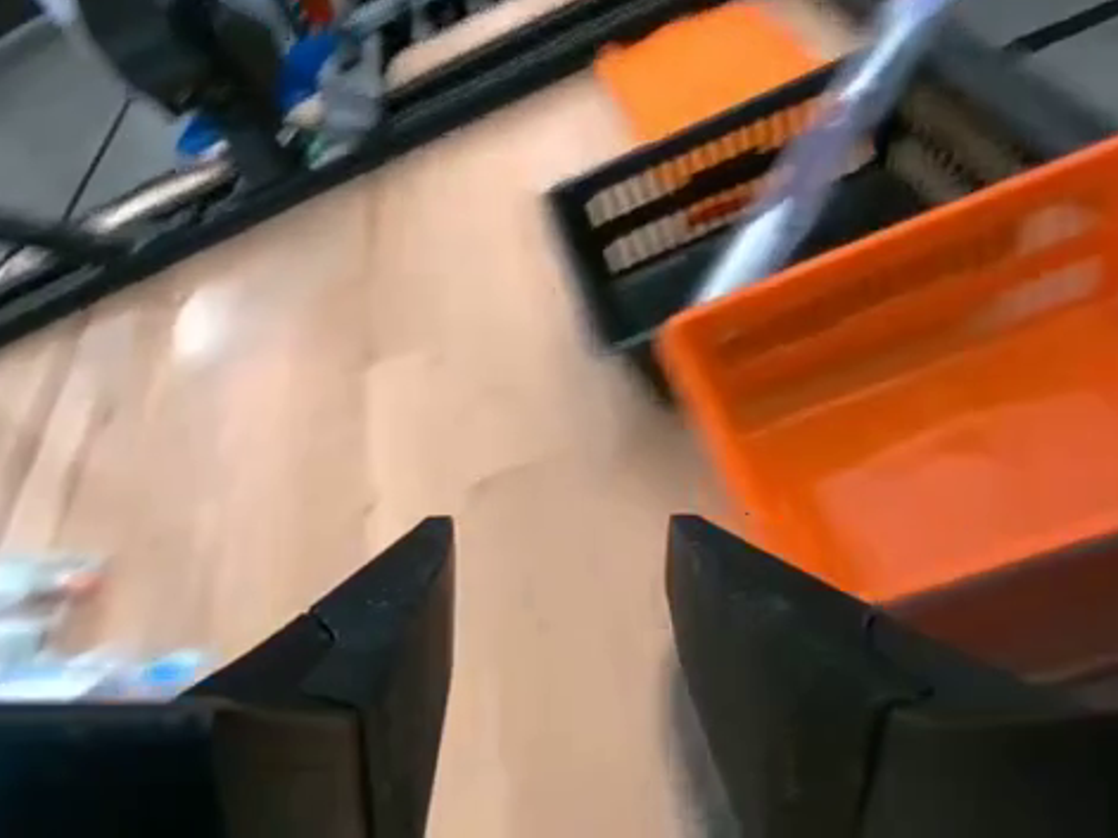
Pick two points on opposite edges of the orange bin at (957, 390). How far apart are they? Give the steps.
Actual size ≈ 13.0 cm
Opposite edges: (927, 214), (1105, 665)
Size in pixels = √((1105 - 927)² + (665 - 214)²) = 485 px
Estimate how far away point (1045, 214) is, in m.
0.230
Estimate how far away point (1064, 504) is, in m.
0.216
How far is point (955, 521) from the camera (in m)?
0.226
